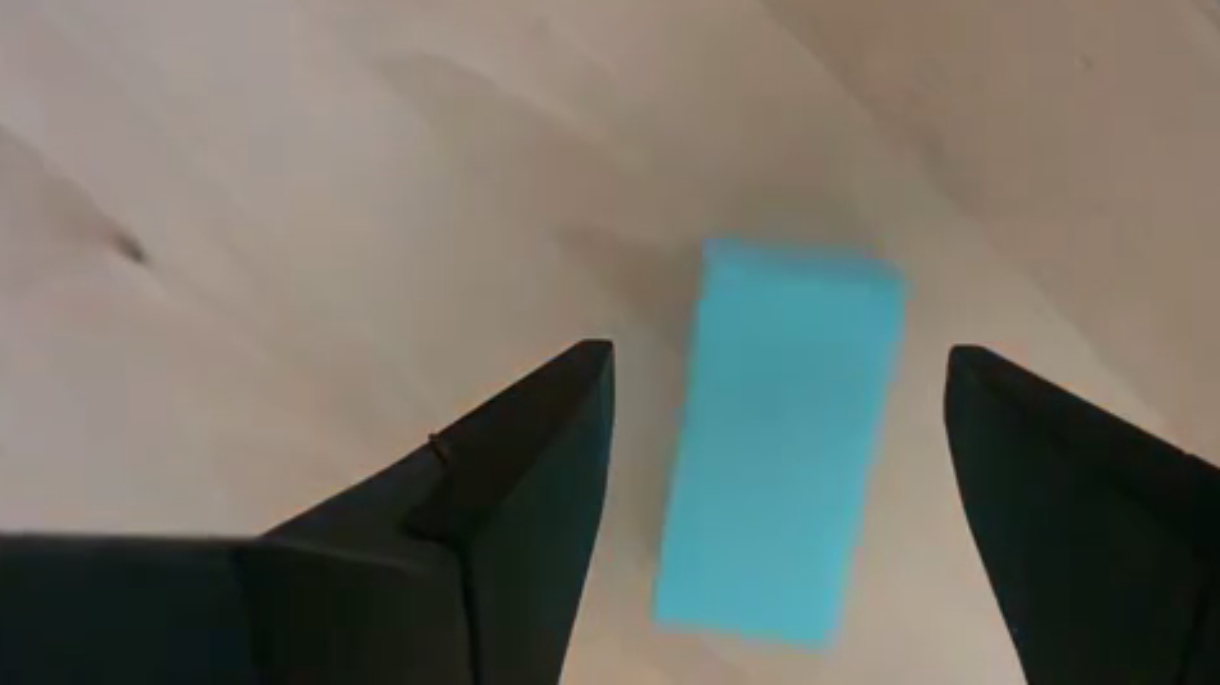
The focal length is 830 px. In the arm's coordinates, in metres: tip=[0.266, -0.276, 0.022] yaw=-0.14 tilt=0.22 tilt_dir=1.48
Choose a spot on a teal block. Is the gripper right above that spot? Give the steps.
Teal block: pixel (775, 439)
Going straight down, the gripper lands at: (776, 351)
Offset right in the image ≈ 0.000 m
Offset up in the image ≈ -0.015 m
Image right, in the arm's axes = (cos(yaw), sin(yaw)) = (cos(-0.14), sin(-0.14)) = (0.990, -0.140)
Image up, in the arm's axes = (-sin(yaw), cos(yaw)) = (0.140, 0.990)
Move = offset right · image right + offset up · image up = 0.000 · (0.990, -0.140) + (-0.015) · (0.140, 0.990) = (-0.002, -0.015) m
New position = tip + move = (0.266, -0.276) + (-0.002, -0.015) = (0.264, -0.291) m
Length of the move = √((-0.002)² + (-0.015)²) = 0.015 m
Lined up (within 0.02 m)? 0.015 < 0.02, so yes
